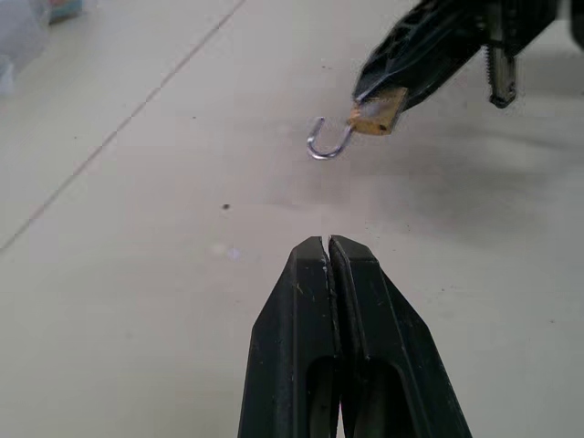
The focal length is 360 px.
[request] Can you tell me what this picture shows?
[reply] A closed black gripper points over a pale surface while another dark gripper at the upper right holds an open brass-coloured padlock.
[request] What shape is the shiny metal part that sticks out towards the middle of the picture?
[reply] It is curved like a hook or the letter U.
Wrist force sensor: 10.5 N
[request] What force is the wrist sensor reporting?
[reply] 10.5 N
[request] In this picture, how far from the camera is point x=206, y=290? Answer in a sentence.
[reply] The camera is separated from point x=206, y=290 by 15.8 centimeters.
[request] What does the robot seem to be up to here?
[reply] Handling a padlock
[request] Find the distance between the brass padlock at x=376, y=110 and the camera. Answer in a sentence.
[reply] From the lens, the brass padlock at x=376, y=110 is about 16.0 centimeters away.
